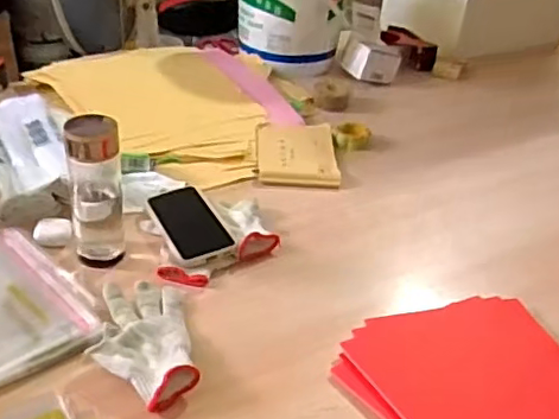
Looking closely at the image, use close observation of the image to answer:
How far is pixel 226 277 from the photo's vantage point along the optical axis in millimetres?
842

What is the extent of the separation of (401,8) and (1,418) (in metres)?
1.39

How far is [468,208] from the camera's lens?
1.06 m

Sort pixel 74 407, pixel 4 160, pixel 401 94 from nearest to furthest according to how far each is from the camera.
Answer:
pixel 74 407, pixel 4 160, pixel 401 94

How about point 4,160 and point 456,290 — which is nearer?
point 456,290

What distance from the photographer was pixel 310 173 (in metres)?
1.08

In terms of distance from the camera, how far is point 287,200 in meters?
1.01

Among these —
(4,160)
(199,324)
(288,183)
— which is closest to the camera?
(199,324)

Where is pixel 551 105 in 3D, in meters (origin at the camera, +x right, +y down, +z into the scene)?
(0.576, -0.219, 1.511)

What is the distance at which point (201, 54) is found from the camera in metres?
1.41

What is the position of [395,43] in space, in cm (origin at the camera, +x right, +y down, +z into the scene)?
(25.7, -36.9, 155.9)

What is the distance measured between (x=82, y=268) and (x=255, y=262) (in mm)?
226

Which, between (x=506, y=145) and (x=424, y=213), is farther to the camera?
(x=506, y=145)

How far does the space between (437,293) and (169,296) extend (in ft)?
1.12

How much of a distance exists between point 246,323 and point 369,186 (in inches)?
15.40

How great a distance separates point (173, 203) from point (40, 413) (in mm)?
385

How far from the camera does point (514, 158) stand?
1180mm

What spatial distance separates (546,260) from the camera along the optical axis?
0.96 meters

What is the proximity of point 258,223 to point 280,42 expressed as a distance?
580 mm

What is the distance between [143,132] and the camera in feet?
3.65

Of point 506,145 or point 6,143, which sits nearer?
point 6,143

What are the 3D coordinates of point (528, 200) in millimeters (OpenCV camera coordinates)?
(380, -12, 1069)

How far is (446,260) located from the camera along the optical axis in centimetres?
95.7
